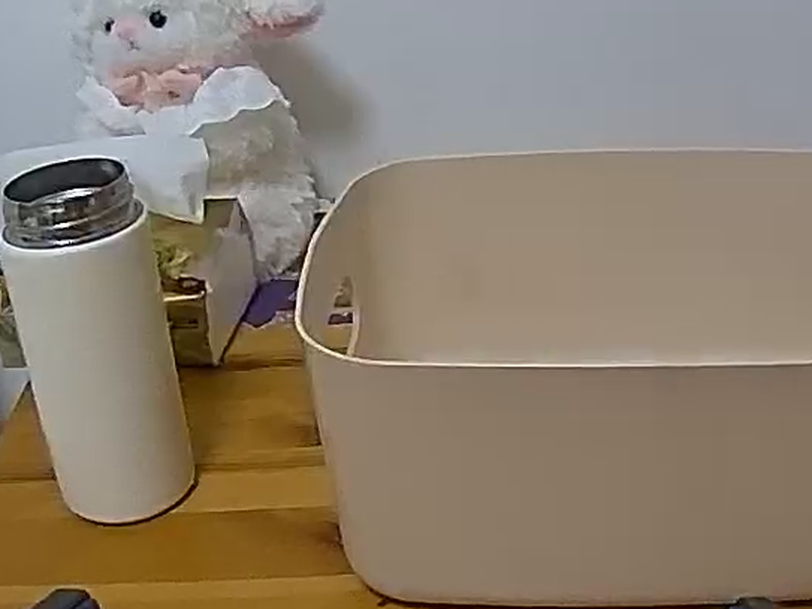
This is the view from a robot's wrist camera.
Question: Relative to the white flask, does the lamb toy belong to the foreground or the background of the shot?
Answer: the background

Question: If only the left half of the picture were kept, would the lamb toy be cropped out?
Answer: no

